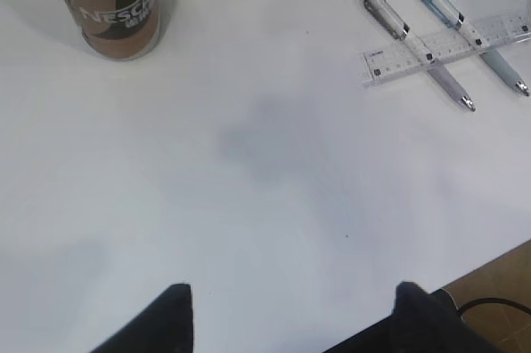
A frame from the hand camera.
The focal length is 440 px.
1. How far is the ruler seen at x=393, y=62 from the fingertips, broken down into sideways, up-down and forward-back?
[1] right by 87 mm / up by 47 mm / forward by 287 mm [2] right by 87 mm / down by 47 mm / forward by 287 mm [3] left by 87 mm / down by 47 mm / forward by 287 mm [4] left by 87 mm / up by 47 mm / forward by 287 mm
1
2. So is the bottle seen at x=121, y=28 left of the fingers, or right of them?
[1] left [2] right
1
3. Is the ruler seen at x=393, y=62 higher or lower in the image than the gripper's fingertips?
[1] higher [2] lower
1
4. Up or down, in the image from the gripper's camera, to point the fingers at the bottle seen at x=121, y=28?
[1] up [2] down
1
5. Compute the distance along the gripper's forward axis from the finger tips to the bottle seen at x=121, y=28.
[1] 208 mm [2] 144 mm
1
